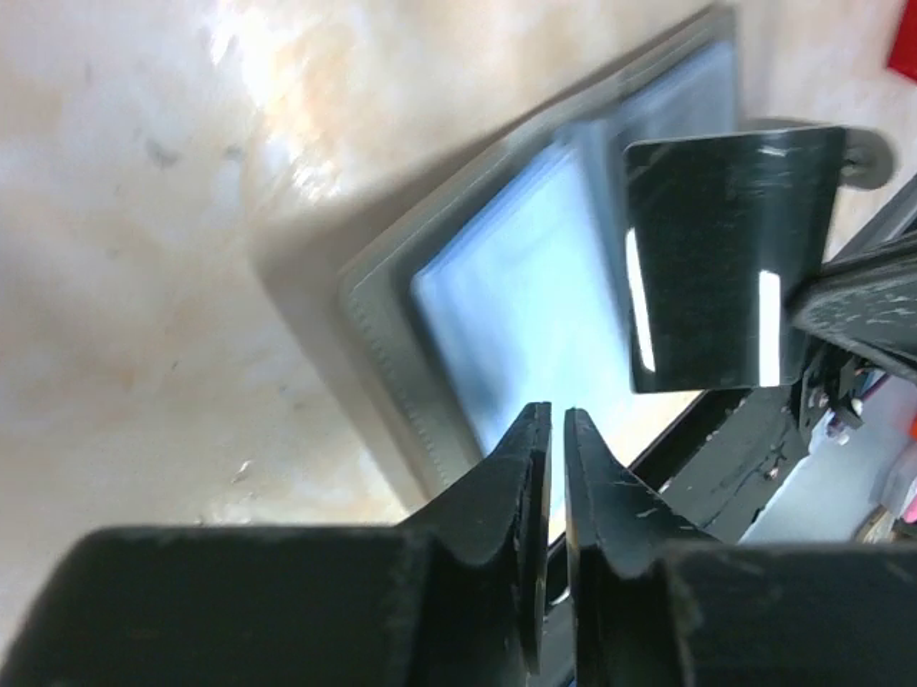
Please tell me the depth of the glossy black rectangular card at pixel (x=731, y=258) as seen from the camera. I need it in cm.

17.1 cm.

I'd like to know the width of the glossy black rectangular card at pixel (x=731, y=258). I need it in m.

0.053 m.

